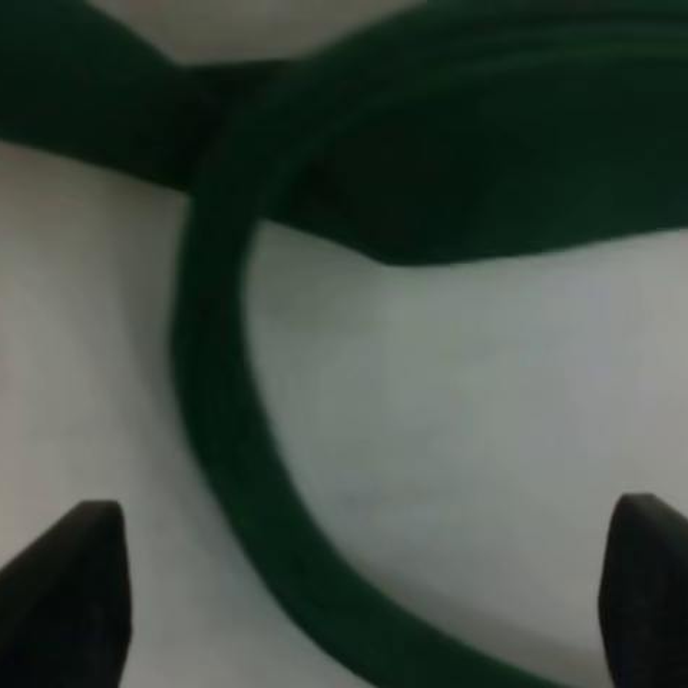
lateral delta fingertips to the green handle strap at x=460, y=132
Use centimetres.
1.9 centimetres to the right
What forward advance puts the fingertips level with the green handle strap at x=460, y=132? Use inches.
about 2.5 inches
